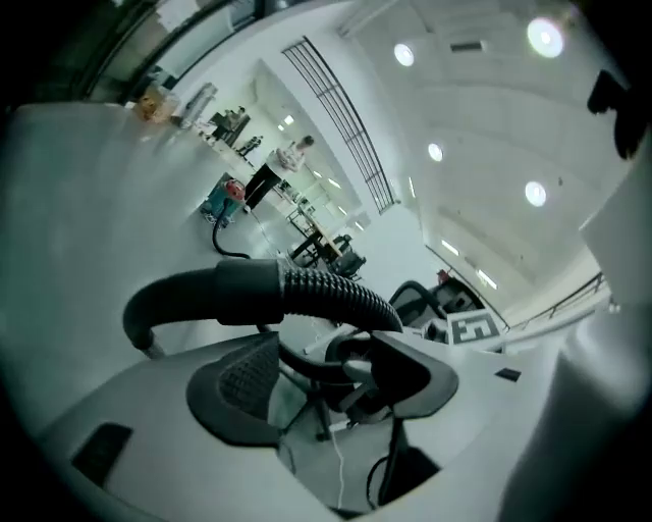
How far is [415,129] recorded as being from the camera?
12.161 feet

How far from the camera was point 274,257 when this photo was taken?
2.233m

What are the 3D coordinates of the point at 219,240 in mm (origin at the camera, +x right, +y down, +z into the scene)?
(-1073, -180, 1360)

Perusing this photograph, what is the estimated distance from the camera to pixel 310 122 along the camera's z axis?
3430 millimetres

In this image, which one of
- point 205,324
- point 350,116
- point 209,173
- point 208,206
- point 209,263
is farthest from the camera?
point 350,116

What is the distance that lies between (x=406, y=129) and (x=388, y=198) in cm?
266.0

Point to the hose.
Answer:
[305,295]

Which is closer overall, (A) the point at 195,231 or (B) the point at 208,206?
(A) the point at 195,231

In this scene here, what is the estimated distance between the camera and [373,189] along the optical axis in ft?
17.468

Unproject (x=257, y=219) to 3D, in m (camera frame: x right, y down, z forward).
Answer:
(-1.283, -0.711, 2.670)

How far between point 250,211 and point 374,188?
4.567 m

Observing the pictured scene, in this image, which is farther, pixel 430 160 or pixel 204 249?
pixel 430 160

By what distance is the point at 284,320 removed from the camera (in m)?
1.441

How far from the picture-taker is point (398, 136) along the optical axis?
4.369 m

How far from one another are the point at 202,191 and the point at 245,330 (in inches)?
71.17

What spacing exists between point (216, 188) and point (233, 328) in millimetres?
1500

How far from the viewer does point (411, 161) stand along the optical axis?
4989 millimetres

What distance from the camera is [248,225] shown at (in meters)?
2.154
